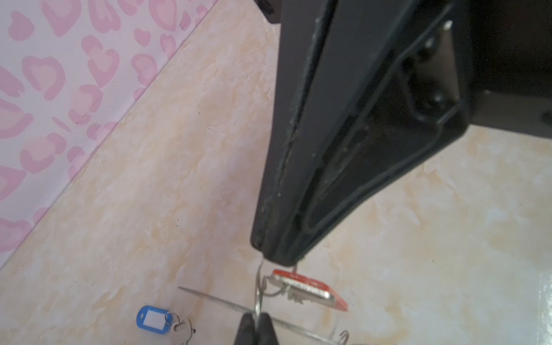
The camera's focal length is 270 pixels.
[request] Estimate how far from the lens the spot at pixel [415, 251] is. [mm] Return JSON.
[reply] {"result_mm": 258}
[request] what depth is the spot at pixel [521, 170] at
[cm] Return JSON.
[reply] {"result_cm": 27.1}
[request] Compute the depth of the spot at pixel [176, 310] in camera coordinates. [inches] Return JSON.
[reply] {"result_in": 11.3}
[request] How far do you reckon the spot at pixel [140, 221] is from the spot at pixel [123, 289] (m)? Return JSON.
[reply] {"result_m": 0.085}
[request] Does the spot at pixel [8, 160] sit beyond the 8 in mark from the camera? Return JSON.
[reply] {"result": true}
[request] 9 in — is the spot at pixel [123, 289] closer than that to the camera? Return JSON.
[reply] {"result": false}
